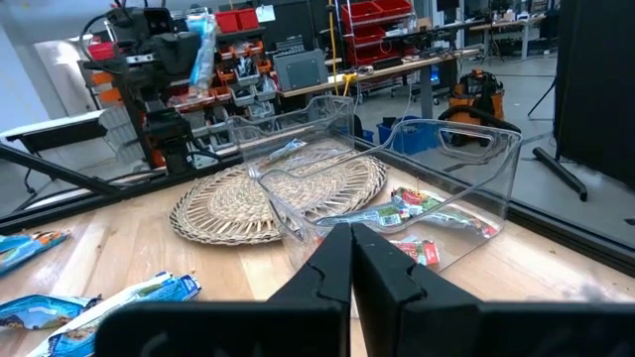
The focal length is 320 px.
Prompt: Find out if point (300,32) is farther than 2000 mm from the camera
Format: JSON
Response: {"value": true}

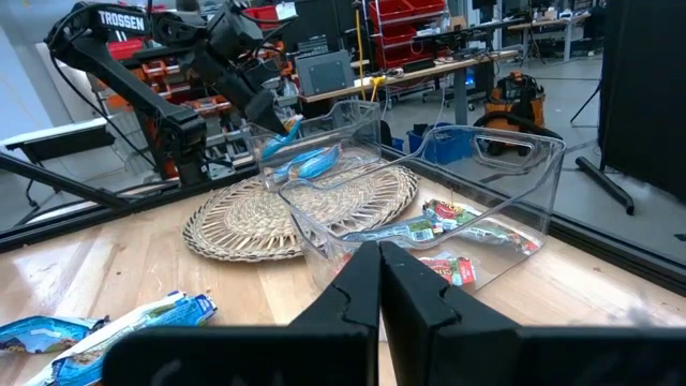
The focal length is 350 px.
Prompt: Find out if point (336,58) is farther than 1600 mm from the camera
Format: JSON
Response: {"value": true}

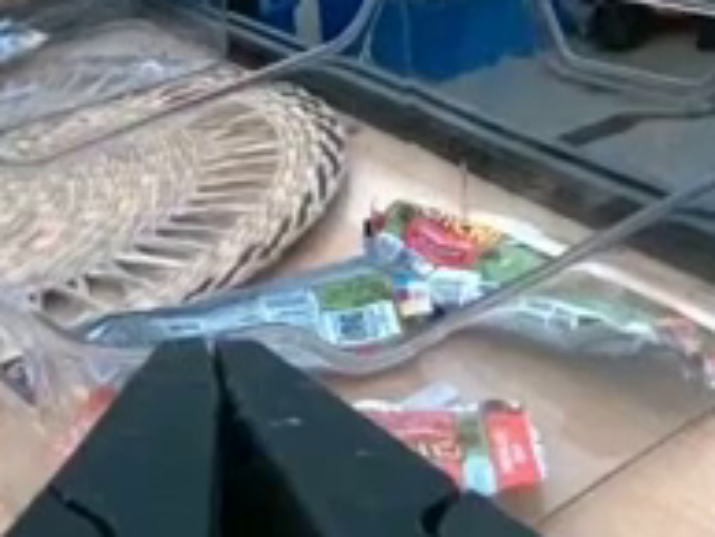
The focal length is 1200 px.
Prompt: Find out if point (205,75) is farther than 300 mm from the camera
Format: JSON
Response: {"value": true}

